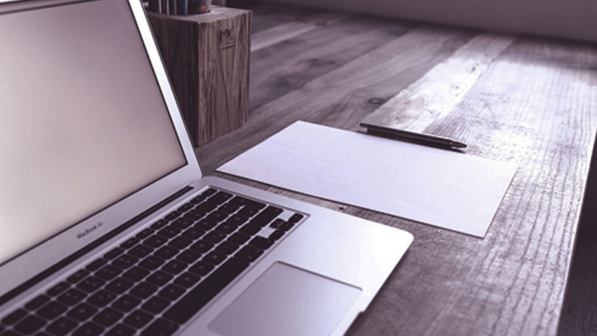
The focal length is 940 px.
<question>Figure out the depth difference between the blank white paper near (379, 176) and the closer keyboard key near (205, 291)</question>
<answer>23.2 cm</answer>
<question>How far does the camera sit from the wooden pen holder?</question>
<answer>102.5 cm</answer>
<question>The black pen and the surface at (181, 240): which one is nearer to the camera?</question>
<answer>the surface at (181, 240)</answer>
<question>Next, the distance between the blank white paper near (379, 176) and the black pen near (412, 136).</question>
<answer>12.5 cm</answer>
